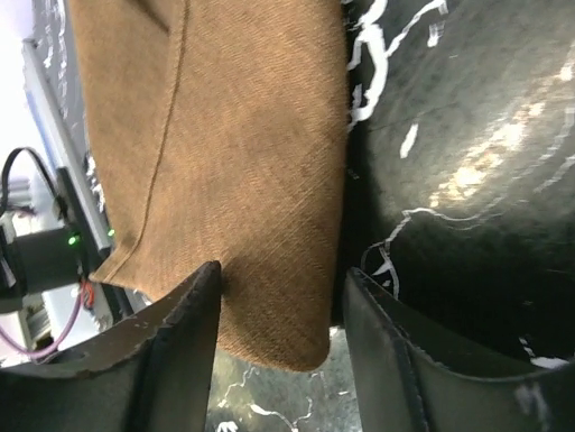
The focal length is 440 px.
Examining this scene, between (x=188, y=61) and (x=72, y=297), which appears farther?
(x=72, y=297)

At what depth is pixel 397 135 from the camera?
0.418 feet

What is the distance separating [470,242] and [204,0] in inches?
5.34

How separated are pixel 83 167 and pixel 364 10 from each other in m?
0.382

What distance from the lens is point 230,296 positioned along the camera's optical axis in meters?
0.154

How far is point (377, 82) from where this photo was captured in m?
0.129

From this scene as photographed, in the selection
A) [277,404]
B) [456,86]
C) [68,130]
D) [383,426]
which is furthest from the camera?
[68,130]

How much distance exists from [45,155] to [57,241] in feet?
0.613

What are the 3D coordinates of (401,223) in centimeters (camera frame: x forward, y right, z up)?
(13.2, 3.4, -0.2)

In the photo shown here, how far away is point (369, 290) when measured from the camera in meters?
0.116

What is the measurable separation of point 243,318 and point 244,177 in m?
0.049

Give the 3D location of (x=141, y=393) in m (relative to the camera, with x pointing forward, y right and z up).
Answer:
(0.069, -0.023, -0.028)

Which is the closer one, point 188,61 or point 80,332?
point 188,61

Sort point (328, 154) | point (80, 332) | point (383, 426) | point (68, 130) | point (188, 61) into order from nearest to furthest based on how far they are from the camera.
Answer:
point (383, 426)
point (328, 154)
point (188, 61)
point (68, 130)
point (80, 332)

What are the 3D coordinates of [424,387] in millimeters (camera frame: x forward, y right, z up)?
(63, 20, -25)

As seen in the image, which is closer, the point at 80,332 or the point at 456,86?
the point at 456,86

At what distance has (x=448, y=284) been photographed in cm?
12.3

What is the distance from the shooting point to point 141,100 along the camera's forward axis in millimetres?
237

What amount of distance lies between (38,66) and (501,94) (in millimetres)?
559

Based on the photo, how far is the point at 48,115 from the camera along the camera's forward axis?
0.498 m

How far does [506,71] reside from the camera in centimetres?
10.0

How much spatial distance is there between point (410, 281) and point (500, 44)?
0.069 metres

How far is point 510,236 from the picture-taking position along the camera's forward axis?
107 mm
